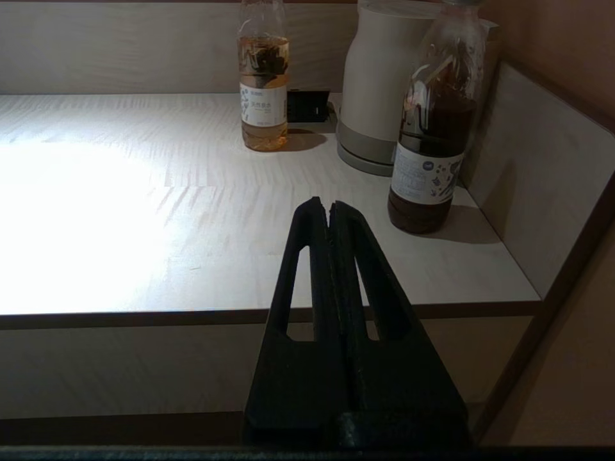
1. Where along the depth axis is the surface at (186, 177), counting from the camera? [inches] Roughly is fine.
About 20 inches.
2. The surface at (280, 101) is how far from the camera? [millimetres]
Estimated at 547 millimetres.
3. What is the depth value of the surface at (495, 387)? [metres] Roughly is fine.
0.46 metres or so.
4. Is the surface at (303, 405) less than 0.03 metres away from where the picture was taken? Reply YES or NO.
NO
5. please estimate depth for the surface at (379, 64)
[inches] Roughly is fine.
Around 18 inches.
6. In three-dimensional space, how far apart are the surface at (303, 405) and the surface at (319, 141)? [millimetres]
About 564 millimetres, straight-line.
